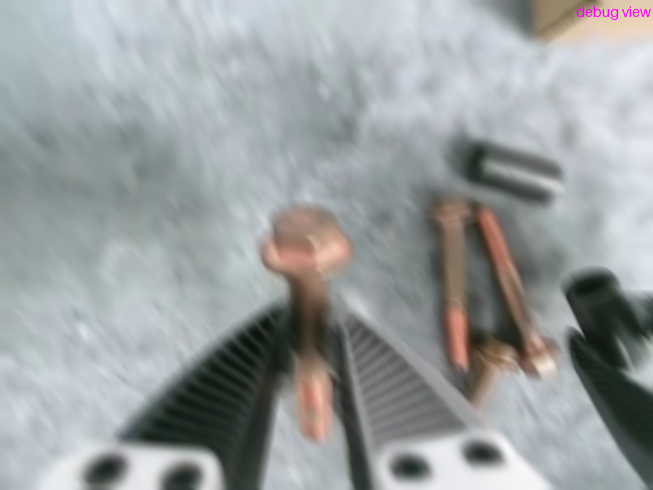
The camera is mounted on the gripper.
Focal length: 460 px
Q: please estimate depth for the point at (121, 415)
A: The camera is 8.1 inches from the point at (121, 415).
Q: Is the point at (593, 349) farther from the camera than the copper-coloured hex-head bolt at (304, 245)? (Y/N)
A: Y
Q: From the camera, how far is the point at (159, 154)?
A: About 7.7 inches from the camera.
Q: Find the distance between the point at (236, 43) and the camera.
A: Maybe 7.6 inches.
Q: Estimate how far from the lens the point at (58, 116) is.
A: Its depth is about 7.6 inches.
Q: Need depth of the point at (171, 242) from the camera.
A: Somewhere near 7.9 inches.
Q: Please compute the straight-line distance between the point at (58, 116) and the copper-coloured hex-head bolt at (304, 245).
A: My estimate is 5.9 inches.
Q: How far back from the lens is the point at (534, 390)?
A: Somewhere near 8.2 inches.
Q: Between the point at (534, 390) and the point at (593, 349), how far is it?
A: approx 1.9 inches
